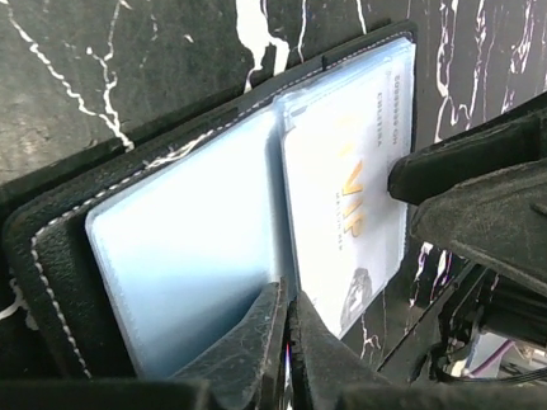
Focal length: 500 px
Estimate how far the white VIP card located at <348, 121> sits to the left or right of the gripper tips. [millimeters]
right: 18
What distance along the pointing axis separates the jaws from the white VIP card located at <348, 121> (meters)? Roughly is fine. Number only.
0.04
